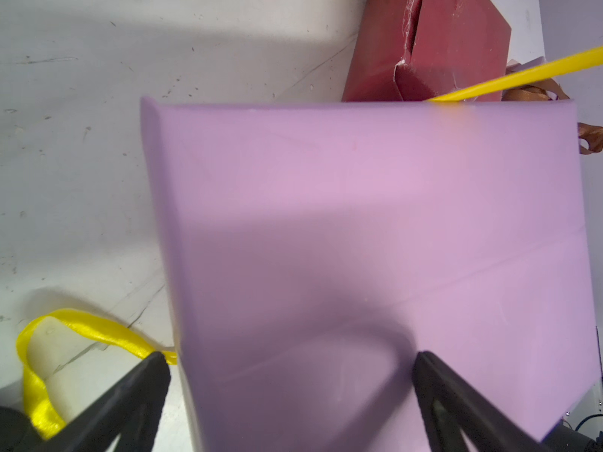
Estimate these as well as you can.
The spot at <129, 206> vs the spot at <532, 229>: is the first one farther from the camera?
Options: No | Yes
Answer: Yes
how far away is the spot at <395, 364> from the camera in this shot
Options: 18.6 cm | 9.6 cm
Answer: 9.6 cm
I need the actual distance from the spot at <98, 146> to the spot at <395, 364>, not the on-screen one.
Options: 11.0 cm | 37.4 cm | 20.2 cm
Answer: 20.2 cm
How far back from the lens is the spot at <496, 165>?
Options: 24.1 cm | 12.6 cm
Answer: 12.6 cm
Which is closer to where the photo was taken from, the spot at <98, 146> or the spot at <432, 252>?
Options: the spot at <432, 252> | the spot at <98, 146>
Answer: the spot at <432, 252>
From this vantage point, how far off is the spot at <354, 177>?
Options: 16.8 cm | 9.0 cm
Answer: 9.0 cm
